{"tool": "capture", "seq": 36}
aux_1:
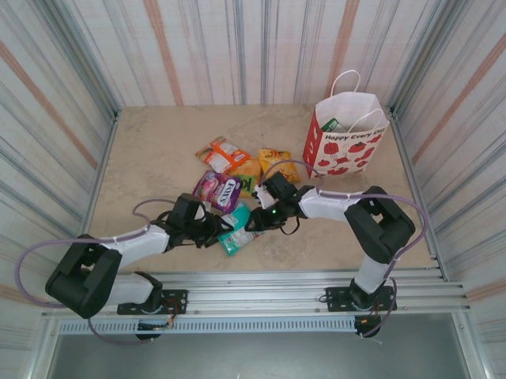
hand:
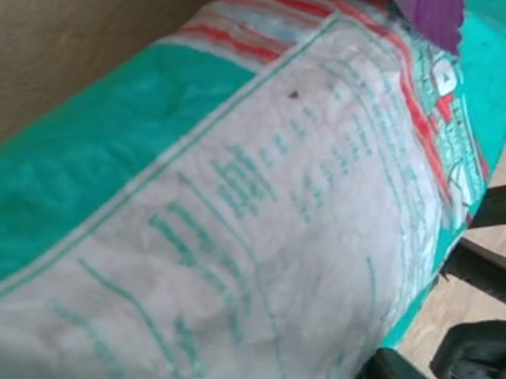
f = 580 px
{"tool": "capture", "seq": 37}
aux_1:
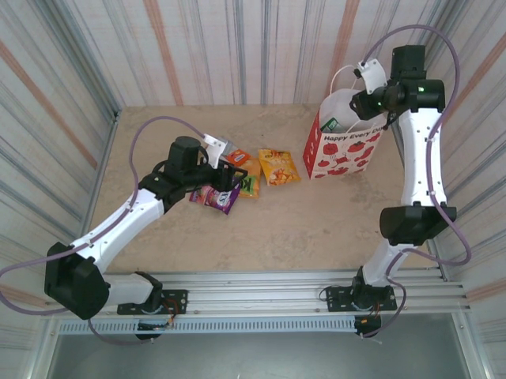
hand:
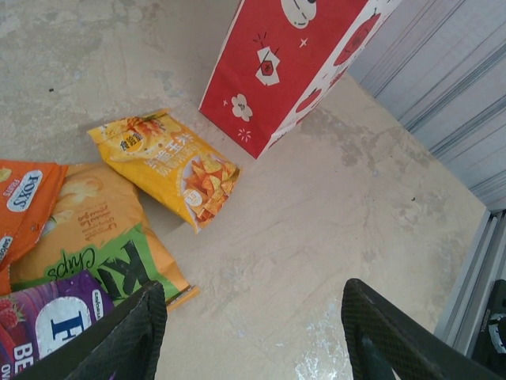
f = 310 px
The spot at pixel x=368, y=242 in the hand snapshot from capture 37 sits 0.430 m from the camera.
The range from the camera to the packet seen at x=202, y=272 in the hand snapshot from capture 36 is 0.058 m.
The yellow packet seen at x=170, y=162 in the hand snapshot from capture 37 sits 0.329 m from the camera.
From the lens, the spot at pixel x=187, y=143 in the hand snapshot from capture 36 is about 0.060 m away.
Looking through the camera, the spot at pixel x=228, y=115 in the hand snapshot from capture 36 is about 0.063 m away.
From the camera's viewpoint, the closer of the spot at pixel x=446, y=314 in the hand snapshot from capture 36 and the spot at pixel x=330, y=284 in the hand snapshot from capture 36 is the spot at pixel x=330, y=284 in the hand snapshot from capture 36.
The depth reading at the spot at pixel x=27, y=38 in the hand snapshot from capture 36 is 0.074 m.
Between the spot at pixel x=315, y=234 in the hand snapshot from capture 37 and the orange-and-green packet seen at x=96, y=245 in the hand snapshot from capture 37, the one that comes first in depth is the orange-and-green packet seen at x=96, y=245 in the hand snapshot from capture 37.
